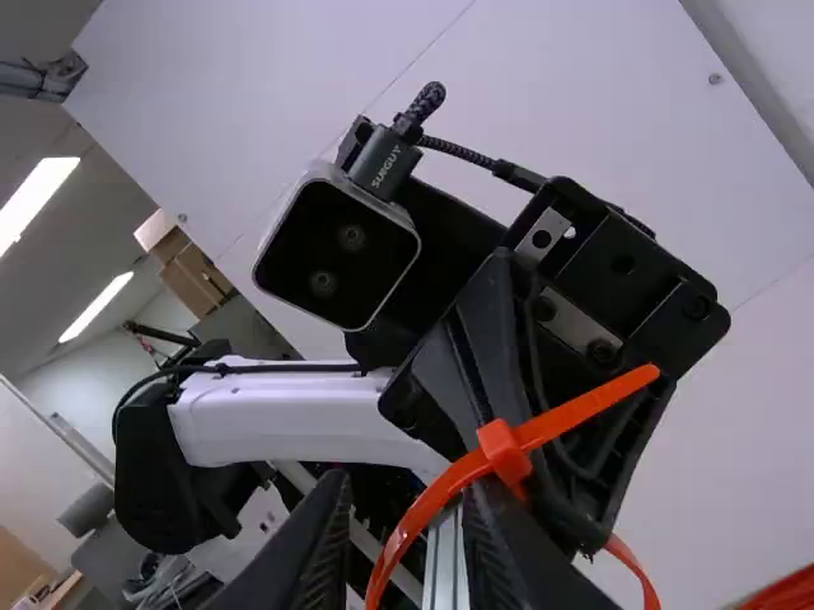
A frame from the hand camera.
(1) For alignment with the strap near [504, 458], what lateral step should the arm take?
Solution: Right 1.7 centimeters.
